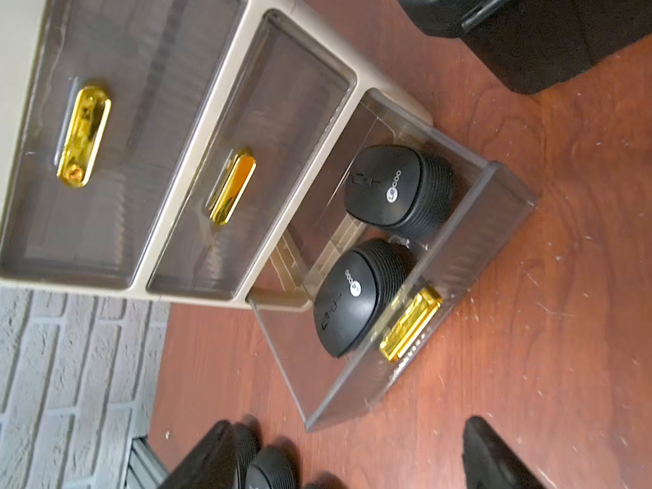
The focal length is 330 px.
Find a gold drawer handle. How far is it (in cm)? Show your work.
Location: (92, 101)
Edges: (70, 186), (97, 86)
Size in the image = sqrt((97 - 70)**2 + (186 - 86)**2) = 104 px
Actual size ~ 5.0 cm
Distance from the camera = focal length * actual size / size in the image = 330 * 5.0 / 104 = 15.9 cm
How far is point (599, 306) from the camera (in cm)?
17.5
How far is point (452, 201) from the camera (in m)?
0.23
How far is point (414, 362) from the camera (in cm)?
24.7
